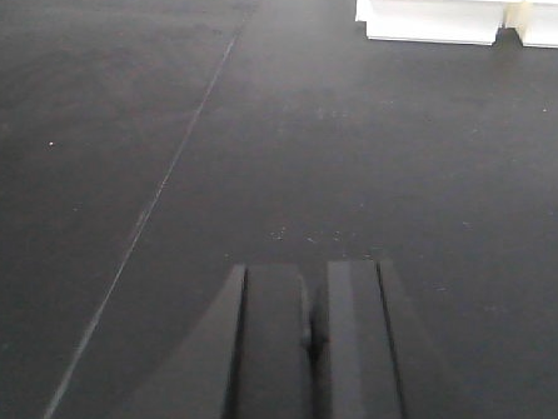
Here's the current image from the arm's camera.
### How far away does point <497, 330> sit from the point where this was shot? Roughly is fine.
31 cm

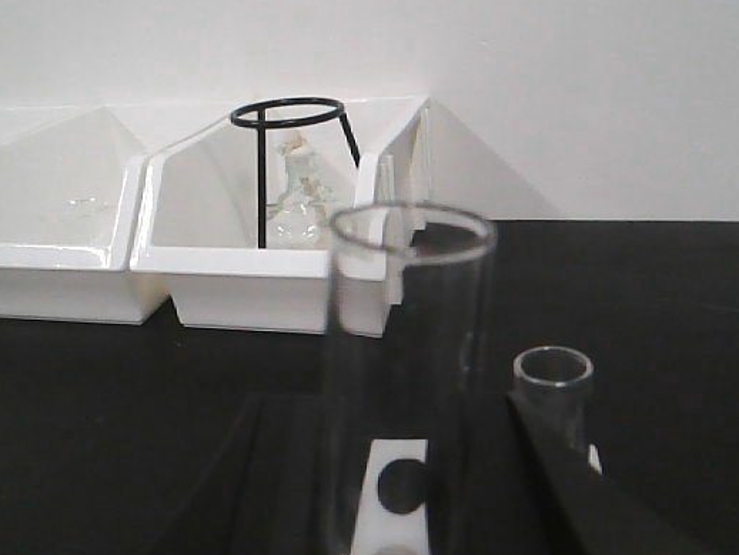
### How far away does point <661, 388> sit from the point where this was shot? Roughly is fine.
38 cm

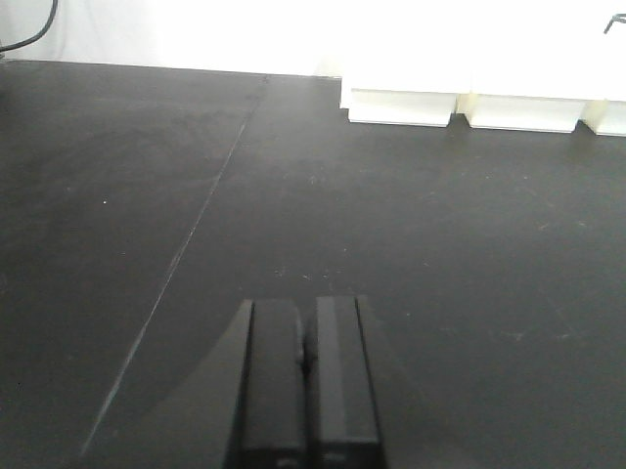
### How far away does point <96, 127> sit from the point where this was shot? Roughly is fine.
61 cm

